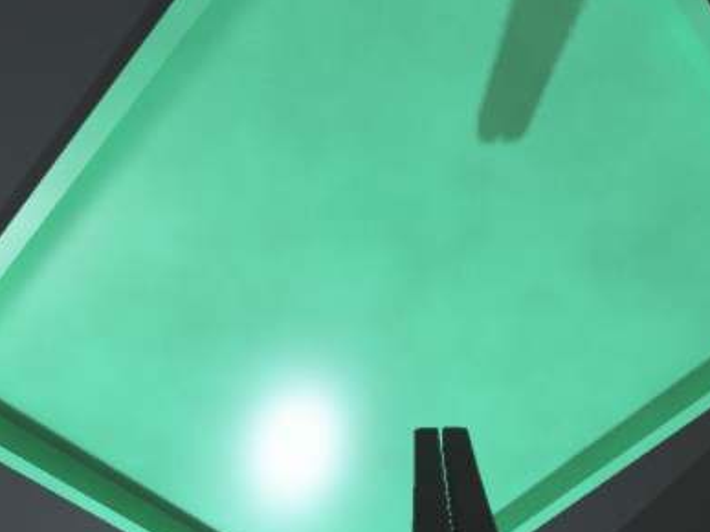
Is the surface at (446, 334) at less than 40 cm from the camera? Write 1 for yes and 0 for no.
1
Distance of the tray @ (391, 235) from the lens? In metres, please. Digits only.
0.170
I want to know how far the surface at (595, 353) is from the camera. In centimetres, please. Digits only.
18.0
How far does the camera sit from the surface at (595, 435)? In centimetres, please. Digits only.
19.2
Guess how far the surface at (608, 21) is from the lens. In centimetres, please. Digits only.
14.5
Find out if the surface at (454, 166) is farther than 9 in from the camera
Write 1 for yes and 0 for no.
0
